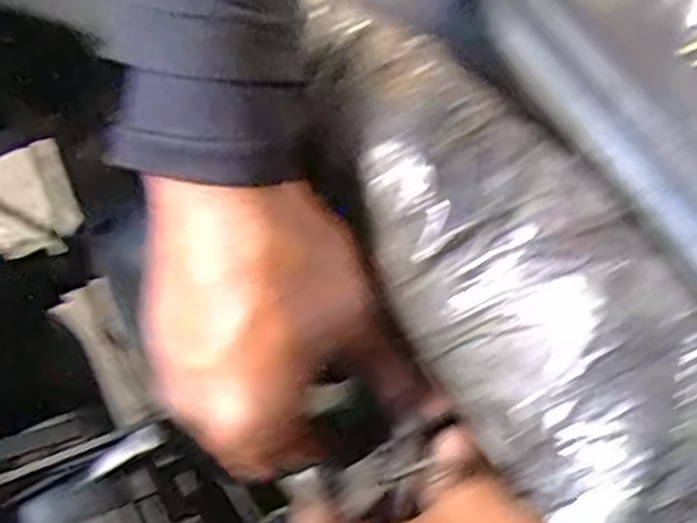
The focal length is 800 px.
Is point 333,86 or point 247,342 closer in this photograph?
point 247,342

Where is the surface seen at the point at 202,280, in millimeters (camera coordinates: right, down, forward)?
(-48, 6, 263)

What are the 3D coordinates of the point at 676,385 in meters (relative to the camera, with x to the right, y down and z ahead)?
(0.098, 0.037, 0.234)

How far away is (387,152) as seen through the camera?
0.275 meters

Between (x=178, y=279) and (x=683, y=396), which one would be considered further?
(x=178, y=279)

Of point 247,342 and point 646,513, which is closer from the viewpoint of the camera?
point 646,513

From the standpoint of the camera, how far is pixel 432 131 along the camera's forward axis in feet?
0.898

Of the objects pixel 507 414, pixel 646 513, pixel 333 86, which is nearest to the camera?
pixel 646 513

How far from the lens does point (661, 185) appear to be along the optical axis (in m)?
0.264

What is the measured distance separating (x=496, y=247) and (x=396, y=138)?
5.2 centimetres

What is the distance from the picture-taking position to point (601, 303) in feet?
0.790

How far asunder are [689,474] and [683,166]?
0.103 meters

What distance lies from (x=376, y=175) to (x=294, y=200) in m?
0.032

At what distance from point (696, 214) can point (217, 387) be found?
16.8cm

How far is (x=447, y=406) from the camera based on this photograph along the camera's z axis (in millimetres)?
316

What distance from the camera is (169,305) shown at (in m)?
0.276

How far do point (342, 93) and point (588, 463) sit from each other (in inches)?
5.92

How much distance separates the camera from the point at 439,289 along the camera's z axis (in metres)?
0.268

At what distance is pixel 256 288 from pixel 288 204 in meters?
0.029

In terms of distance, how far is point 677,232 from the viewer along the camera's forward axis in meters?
0.256

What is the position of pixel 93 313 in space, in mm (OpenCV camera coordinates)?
(-199, 41, 635)

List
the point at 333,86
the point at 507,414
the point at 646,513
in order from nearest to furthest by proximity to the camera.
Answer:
the point at 646,513 → the point at 507,414 → the point at 333,86

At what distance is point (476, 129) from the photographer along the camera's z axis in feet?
0.900
